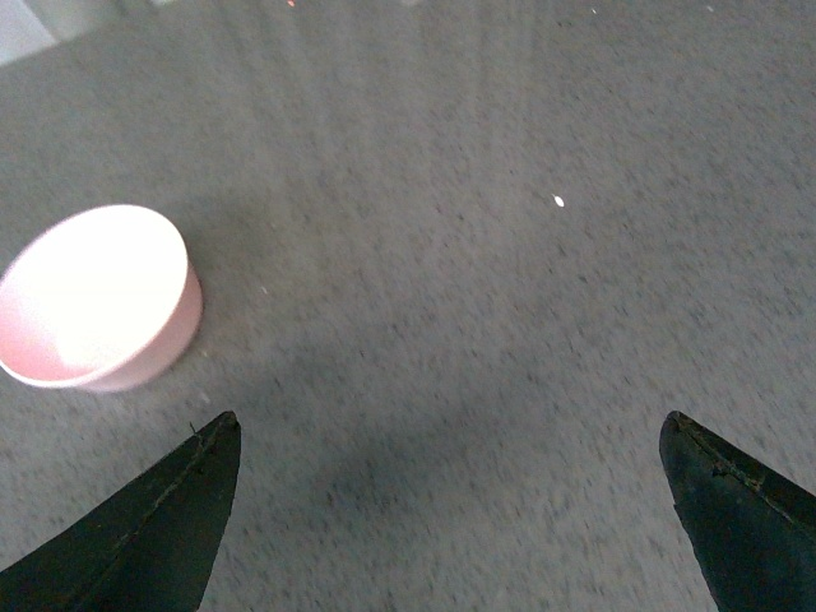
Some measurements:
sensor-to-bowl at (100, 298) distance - 32 cm
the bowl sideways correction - Left 21 cm
